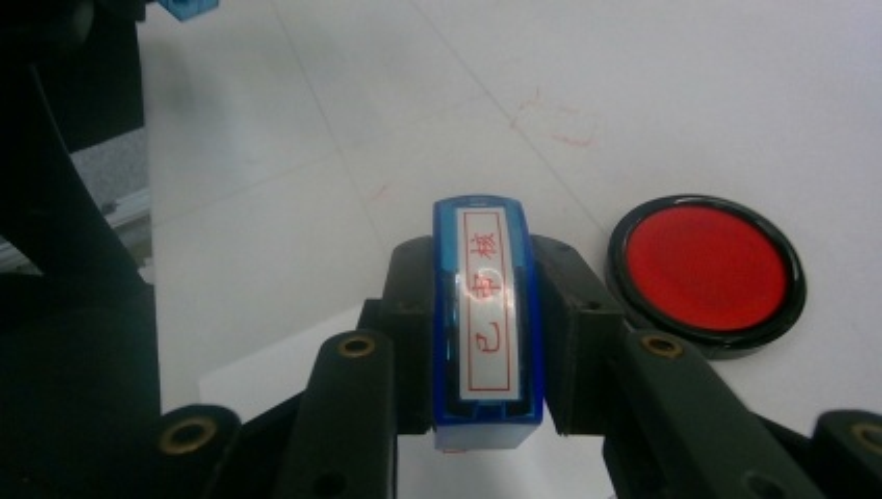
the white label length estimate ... 0.039 m
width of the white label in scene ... 0.010 m
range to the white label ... 0.086 m
